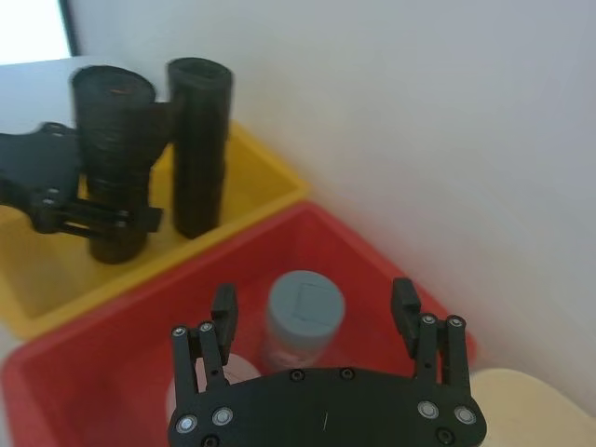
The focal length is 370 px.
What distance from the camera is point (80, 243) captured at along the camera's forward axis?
1.069 ft

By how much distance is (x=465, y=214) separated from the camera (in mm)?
269

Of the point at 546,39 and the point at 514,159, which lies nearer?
the point at 546,39

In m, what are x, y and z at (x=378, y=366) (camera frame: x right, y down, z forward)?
(0.065, 0.118, 0.299)

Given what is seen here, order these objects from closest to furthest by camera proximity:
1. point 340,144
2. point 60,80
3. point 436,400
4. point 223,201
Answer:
point 436,400 < point 340,144 < point 223,201 < point 60,80

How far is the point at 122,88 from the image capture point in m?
0.21

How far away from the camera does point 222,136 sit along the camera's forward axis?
0.28 meters

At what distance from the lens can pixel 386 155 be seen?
0.30 m

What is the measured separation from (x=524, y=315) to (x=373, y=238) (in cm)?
13.4

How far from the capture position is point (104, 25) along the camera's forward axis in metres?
0.62

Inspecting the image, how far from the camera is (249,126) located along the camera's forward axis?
0.42 metres

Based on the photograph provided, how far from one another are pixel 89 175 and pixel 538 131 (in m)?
0.28

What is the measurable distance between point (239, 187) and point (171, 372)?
0.20m

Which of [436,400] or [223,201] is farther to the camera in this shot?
[223,201]

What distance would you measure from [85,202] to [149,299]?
0.243ft

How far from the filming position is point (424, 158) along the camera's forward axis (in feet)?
0.91

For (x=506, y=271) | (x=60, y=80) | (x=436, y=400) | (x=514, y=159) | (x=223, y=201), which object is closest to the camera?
(x=436, y=400)

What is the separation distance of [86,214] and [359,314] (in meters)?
0.22

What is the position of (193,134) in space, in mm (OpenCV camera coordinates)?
(-78, -65, 266)

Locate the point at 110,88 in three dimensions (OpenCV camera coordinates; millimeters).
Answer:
(-107, -77, 206)

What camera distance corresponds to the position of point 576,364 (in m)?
0.24

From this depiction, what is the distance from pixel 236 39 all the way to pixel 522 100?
291 mm

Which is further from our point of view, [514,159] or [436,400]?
[514,159]
